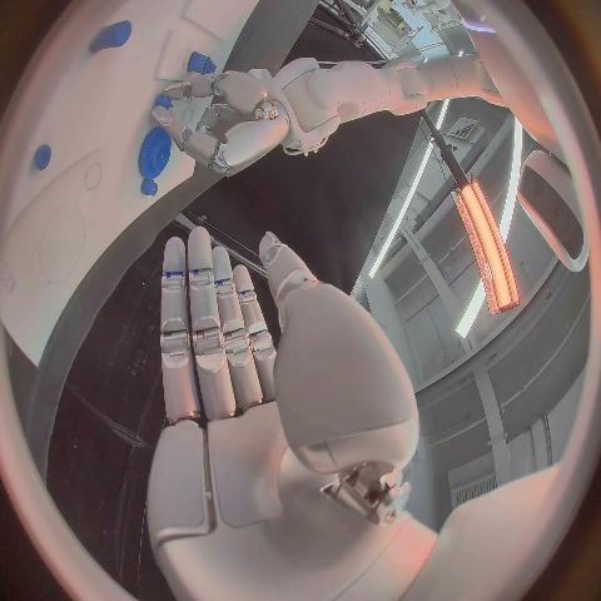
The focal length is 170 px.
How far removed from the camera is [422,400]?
171.3 centimetres

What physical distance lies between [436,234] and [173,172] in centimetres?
325.3

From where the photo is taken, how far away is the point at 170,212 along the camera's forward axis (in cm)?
28.4

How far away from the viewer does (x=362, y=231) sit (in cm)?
111.5

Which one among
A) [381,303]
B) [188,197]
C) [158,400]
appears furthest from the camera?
[381,303]

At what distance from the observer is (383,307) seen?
2256 millimetres

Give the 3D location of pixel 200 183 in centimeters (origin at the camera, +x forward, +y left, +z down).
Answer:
(37.2, 25.1, -25.1)

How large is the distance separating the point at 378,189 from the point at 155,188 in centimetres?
123.4

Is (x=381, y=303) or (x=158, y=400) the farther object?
(x=381, y=303)

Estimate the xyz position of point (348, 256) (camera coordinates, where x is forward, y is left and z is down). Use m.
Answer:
(1.196, -0.405, -0.259)

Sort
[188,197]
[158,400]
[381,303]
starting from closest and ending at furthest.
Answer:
[188,197]
[158,400]
[381,303]

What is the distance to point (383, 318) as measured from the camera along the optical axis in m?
2.07

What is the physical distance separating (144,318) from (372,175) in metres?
1.43

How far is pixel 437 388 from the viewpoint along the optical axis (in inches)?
62.10

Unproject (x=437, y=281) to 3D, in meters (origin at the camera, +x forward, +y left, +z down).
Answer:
(1.612, -1.752, -0.182)

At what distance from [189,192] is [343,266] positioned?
109.4 cm

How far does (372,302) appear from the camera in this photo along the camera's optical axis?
6.783ft

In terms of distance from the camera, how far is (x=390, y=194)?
3.284 ft

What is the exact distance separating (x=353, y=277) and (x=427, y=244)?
2.09 m

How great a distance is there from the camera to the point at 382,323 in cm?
199.2

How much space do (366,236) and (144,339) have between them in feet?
4.56

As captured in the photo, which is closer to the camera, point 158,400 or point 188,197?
point 188,197

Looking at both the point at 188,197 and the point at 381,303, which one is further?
the point at 381,303
